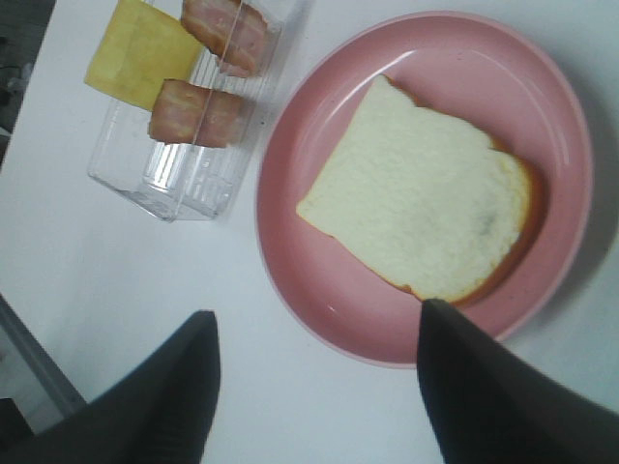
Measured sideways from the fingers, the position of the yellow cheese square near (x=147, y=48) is 137 millimeters to the left.
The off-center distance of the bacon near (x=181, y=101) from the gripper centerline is 84 millimeters to the left.
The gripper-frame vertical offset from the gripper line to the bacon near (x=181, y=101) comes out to 25 millimeters up.
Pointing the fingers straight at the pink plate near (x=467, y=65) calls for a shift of 96 millimeters to the right and 52 millimeters up.
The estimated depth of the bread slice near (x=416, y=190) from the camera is 276 millimeters.
